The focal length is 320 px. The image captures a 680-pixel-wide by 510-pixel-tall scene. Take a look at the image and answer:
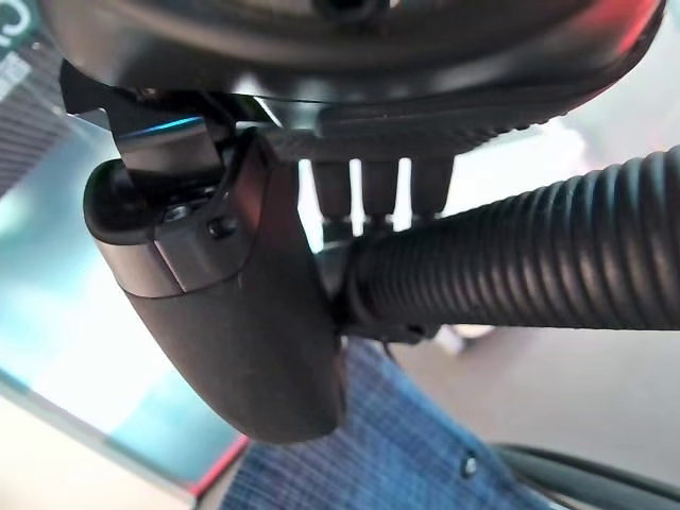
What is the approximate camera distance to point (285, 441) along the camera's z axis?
8.9cm

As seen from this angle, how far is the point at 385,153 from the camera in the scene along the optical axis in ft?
0.261

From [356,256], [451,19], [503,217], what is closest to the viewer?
[451,19]

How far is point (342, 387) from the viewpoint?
0.325ft

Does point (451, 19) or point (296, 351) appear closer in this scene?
point (451, 19)

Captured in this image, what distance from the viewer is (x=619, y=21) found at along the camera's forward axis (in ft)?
0.150

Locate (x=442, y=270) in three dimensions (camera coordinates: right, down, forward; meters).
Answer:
(0.024, 0.001, 0.076)

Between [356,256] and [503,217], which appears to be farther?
[356,256]

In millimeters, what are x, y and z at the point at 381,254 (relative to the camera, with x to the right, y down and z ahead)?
(12, -3, 88)

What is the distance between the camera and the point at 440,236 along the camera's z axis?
79mm

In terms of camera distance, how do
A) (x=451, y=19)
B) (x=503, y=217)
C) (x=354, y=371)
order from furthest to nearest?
1. (x=354, y=371)
2. (x=503, y=217)
3. (x=451, y=19)

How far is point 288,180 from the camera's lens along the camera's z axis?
0.074 m

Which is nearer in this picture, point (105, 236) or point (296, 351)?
point (105, 236)

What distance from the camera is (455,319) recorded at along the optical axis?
79mm

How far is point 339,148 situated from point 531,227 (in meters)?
0.045

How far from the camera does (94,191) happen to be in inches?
2.39

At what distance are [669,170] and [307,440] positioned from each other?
0.327 ft

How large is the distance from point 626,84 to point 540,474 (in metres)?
0.859

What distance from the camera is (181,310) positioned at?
0.205 feet

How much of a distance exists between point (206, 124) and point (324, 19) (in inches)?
1.01

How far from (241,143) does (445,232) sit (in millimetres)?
50

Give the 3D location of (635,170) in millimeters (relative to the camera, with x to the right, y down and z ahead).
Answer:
(52, -17, 57)

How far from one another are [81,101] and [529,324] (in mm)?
96
